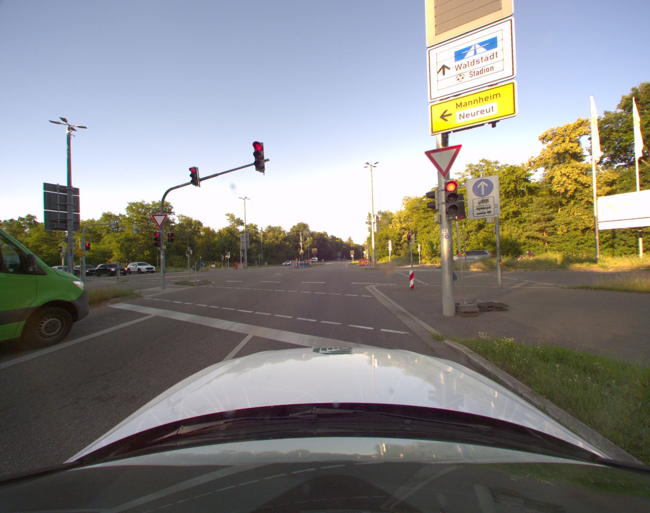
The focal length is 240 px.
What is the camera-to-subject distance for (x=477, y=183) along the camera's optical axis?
5.44m

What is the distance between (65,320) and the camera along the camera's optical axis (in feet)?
15.4

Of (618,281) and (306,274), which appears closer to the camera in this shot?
(618,281)

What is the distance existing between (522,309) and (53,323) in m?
9.92

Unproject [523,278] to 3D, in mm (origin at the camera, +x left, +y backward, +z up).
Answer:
(-10038, -12566, -1189)

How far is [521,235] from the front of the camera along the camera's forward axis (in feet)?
117

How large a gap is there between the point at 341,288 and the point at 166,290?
8.92 meters

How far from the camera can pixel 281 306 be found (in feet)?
24.6

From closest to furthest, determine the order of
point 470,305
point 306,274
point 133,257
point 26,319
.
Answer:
point 26,319, point 470,305, point 306,274, point 133,257

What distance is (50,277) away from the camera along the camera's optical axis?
4414 millimetres

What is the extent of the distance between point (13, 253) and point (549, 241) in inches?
1987

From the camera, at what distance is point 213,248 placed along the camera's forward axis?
67.4m

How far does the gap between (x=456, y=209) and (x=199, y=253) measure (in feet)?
237

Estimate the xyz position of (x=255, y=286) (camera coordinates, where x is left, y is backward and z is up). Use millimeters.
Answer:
(4011, -13110, -1664)

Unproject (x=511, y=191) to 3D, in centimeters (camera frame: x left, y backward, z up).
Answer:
(-3130, -4173, 1071)

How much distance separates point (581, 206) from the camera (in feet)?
106

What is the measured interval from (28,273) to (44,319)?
2.72 feet

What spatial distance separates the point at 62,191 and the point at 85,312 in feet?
88.9

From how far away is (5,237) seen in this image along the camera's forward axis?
4.63 meters

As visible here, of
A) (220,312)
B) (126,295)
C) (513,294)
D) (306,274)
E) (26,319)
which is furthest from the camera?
(306,274)

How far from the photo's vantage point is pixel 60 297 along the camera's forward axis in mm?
4547

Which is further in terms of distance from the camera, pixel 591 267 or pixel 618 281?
pixel 591 267

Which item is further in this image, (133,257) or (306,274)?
(133,257)
